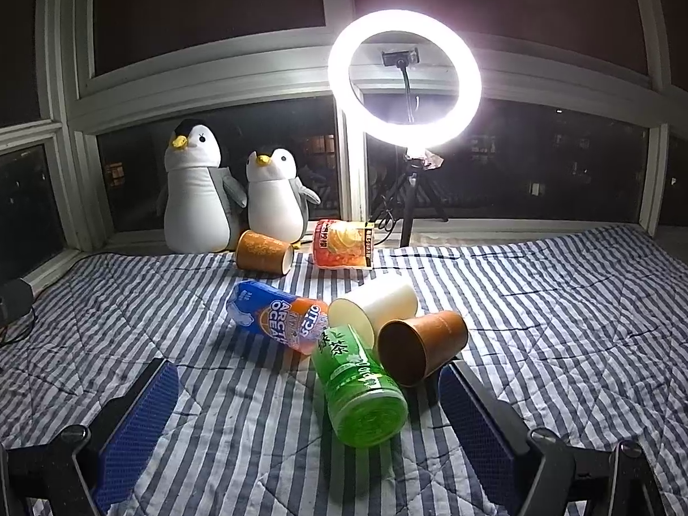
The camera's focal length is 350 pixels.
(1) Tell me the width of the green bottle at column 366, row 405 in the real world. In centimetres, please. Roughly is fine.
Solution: Around 6 cm
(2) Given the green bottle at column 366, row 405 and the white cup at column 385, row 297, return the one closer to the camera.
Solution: The green bottle
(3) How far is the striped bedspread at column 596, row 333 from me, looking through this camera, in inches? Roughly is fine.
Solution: Around 14 in
